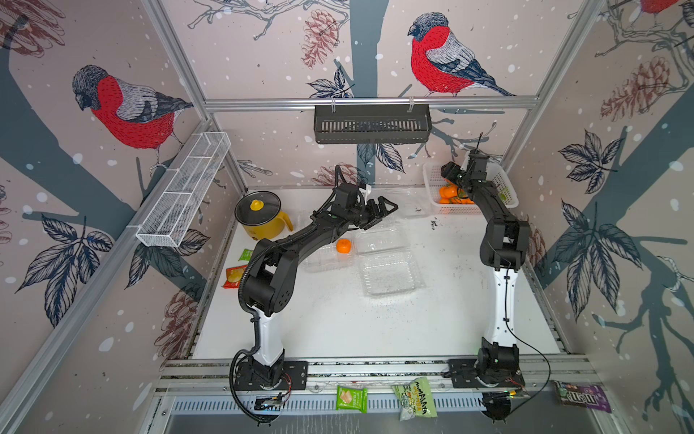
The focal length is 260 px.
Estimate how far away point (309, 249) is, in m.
0.60
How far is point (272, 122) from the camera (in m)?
1.03
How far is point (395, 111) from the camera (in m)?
0.96
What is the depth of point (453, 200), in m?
1.11
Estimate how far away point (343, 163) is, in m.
1.19
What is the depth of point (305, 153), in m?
1.14
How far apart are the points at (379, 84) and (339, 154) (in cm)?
33.8
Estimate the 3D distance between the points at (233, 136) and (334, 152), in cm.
41.5
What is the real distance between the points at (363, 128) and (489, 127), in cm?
50.7
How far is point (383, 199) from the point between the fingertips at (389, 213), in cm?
9.6
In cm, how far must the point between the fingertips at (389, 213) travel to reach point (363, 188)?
12.4
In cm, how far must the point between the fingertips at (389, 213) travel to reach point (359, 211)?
15.4
